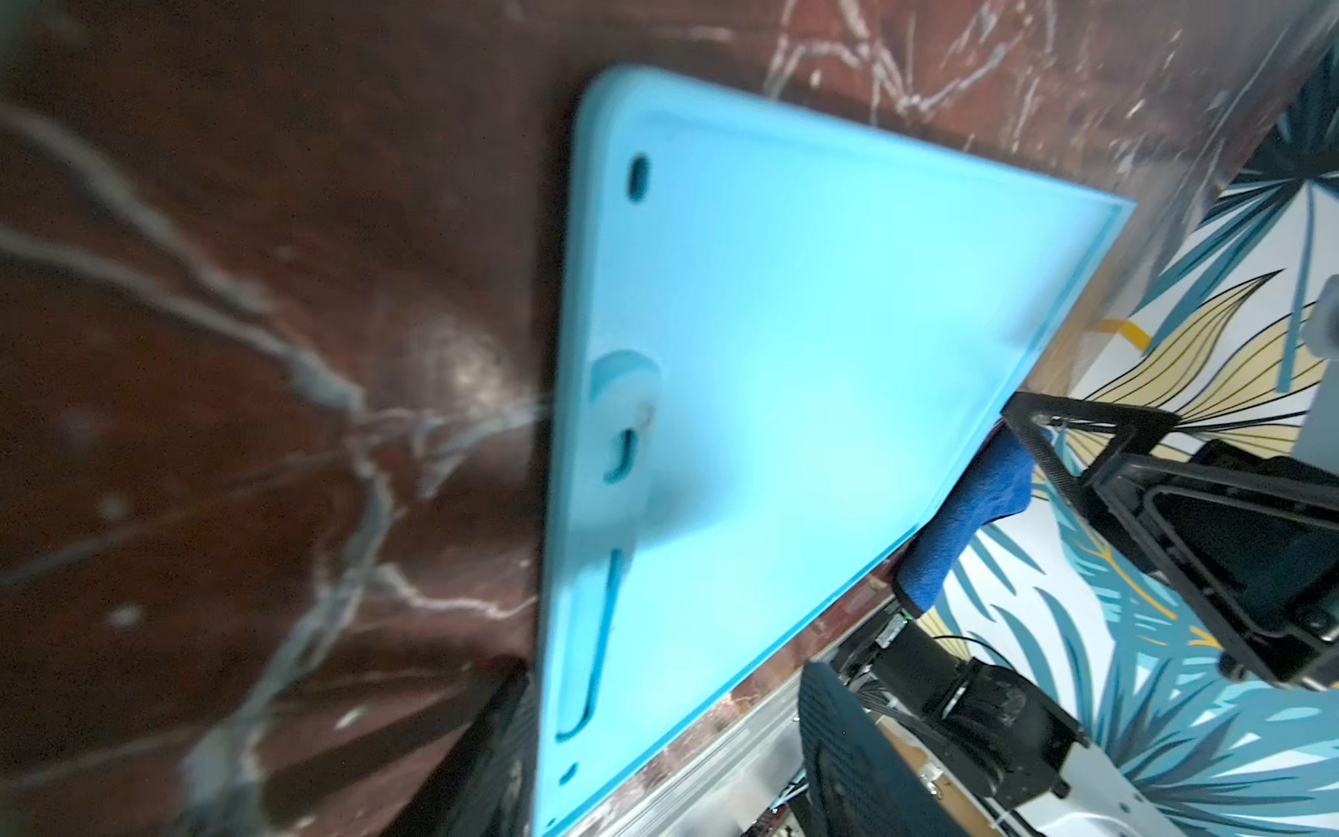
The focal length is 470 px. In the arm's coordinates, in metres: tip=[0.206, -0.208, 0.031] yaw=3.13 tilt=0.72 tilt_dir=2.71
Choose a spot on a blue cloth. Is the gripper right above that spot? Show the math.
Blue cloth: pixel (992, 492)
Spot straight below the gripper: (623, 617)
Gap right in the picture ≈ 0.290 m
Gap up in the picture ≈ -0.166 m (measured parallel to the ground, though from here the point appears above the landing spot)
Picture right, in the arm's axes = (cos(yaw), sin(yaw)) = (cos(3.13), sin(3.13)) = (-1.000, 0.012)
Picture up, in the arm's axes = (-sin(yaw), cos(yaw)) = (-0.012, -1.000)
Move = gap right × picture right + gap up × picture up = 0.290 × (-1.000, 0.012) + (-0.166) × (-0.012, -1.000) = (-0.288, 0.169) m
Goal = tip + move = (0.206, -0.208) + (-0.288, 0.169) = (-0.082, -0.039) m
Distance to move = √((-0.288)² + 0.169²) = 0.334 m
Lined up (within 0.02 m)? 0.334 ≥ 0.02, so no
